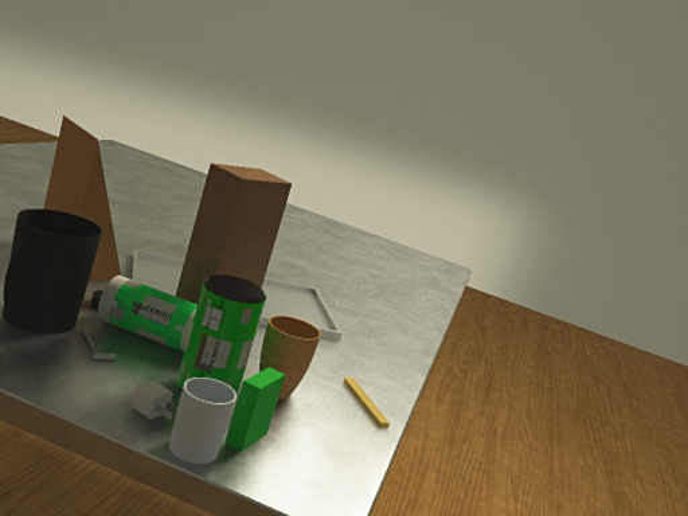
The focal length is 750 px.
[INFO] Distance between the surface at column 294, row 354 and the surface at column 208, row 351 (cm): 10 centimeters
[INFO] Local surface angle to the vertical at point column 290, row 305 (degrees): 90 degrees
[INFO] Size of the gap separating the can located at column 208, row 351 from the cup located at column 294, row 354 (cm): 2 centimeters
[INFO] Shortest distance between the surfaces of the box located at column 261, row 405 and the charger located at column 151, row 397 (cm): 5 centimeters
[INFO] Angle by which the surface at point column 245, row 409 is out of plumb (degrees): 1 degree
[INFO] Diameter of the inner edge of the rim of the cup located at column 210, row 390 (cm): 4 centimeters
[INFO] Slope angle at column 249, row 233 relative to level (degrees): 90 degrees
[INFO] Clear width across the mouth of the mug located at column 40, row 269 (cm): 9 centimeters
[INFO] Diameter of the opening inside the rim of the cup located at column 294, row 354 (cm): 6 centimeters
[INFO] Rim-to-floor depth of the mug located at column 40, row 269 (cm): 11 centimeters
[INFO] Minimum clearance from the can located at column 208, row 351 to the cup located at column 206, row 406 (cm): 6 centimeters
